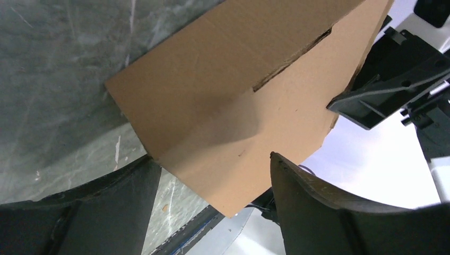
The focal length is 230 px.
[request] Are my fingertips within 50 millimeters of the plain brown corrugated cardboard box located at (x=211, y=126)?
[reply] yes
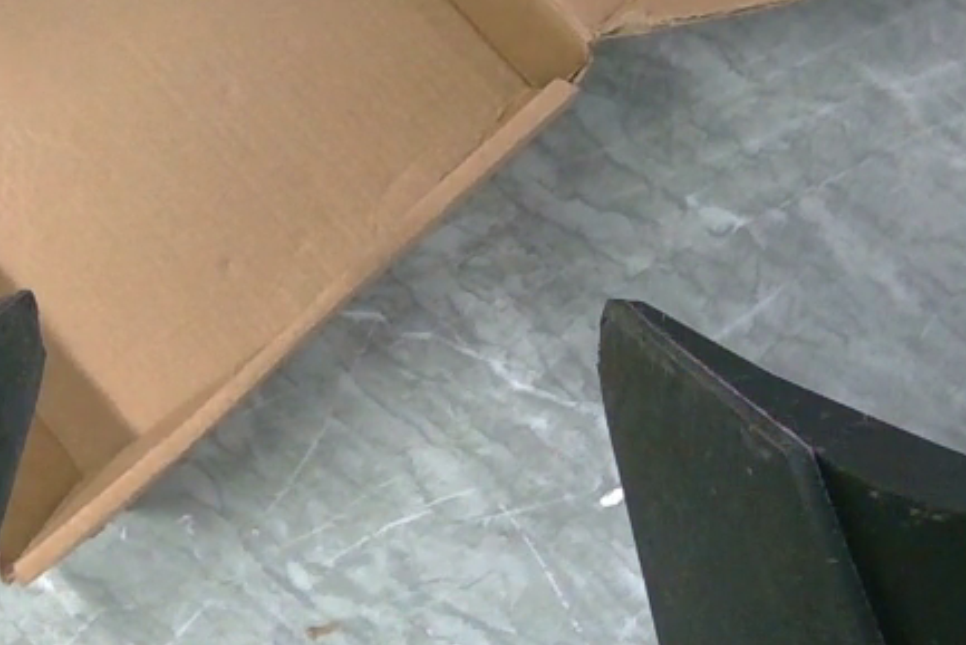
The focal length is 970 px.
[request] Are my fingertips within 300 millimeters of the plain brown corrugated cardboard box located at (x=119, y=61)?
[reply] yes
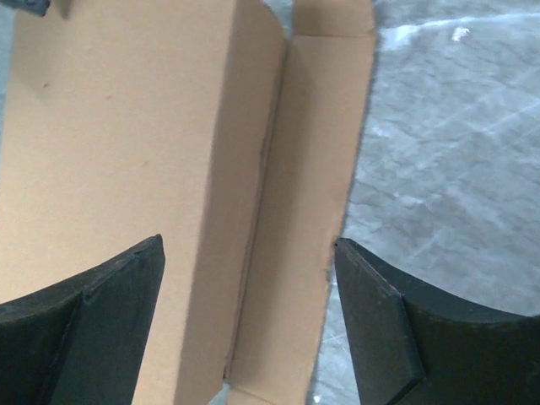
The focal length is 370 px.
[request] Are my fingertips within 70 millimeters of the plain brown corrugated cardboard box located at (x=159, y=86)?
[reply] no
